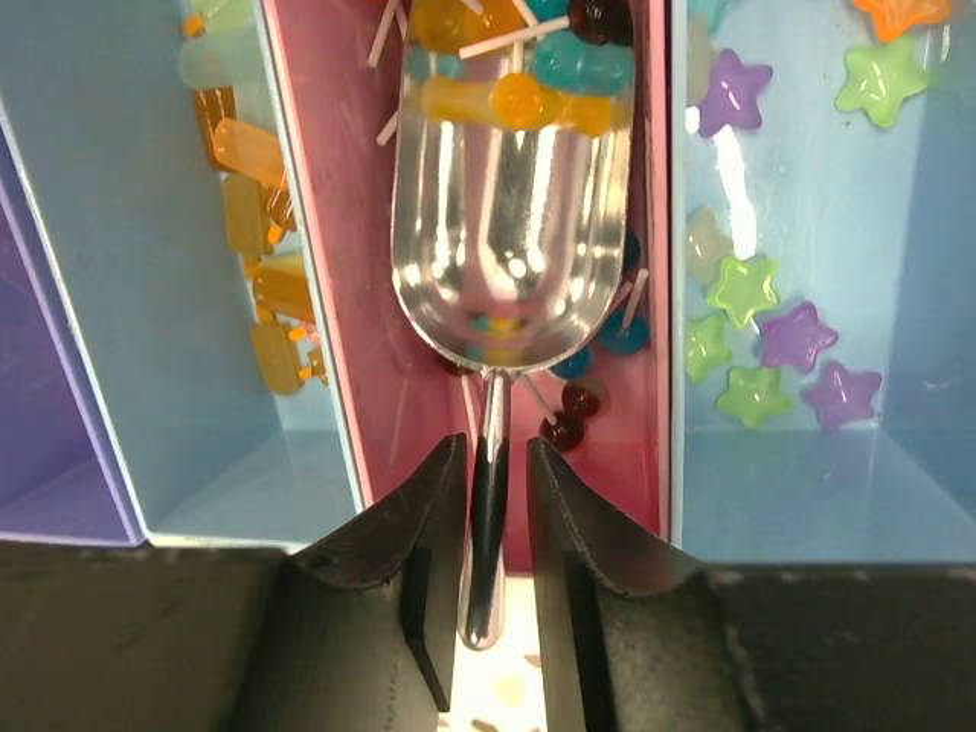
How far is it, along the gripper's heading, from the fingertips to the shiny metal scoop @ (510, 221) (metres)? ~0.033 metres.
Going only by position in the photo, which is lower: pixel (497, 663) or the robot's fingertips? Pixel (497, 663).
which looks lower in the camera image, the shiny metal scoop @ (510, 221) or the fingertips The fingertips.
